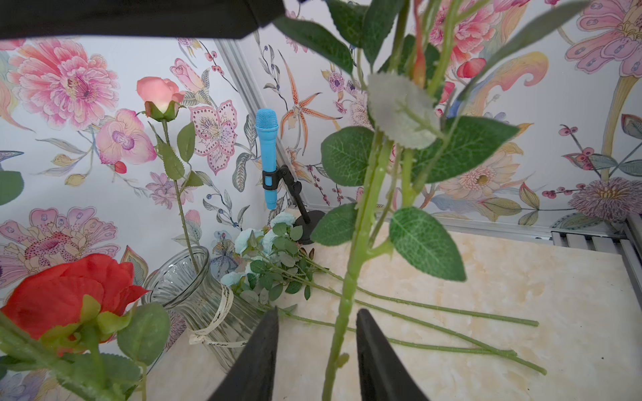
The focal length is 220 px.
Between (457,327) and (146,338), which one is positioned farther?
(457,327)

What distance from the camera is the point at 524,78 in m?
0.344

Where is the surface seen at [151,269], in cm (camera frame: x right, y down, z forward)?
(-34.4, 14.4, 46.5)

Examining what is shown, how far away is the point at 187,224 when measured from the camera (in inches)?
20.47

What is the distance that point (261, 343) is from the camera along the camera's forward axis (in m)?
0.074

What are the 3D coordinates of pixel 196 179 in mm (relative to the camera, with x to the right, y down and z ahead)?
(-279, -33, 518)

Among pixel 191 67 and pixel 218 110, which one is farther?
pixel 218 110

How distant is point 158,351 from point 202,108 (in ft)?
1.612

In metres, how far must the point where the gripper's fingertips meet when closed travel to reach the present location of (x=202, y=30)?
0.104

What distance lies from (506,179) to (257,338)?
0.539 metres

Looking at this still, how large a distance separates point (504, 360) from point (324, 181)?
525mm

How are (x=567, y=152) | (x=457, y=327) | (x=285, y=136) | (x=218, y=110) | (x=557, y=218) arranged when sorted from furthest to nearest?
(x=285, y=136)
(x=218, y=110)
(x=557, y=218)
(x=567, y=152)
(x=457, y=327)

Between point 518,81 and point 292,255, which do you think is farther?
point 292,255

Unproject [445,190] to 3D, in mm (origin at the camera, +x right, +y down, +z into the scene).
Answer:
(294, -11, 518)

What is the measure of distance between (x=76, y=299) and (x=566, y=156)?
643 millimetres

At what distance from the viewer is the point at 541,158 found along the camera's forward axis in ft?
1.287

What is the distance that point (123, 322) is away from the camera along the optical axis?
18.0 cm

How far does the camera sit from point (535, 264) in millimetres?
367

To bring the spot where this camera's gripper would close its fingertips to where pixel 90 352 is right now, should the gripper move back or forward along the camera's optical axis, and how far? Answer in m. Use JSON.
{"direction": "forward", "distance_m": 0.063}

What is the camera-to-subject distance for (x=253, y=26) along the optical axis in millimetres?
67

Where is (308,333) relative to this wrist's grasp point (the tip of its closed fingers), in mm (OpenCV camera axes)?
(-17, 185, 314)

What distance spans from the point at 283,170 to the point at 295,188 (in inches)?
1.99

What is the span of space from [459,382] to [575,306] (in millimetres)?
192

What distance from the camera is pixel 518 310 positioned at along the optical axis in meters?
0.328

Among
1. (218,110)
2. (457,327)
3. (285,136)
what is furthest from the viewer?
(285,136)

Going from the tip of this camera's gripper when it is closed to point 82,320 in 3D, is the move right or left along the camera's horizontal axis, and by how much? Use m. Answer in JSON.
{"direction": "left", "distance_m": 0.170}

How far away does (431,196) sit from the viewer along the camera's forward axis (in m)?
0.545
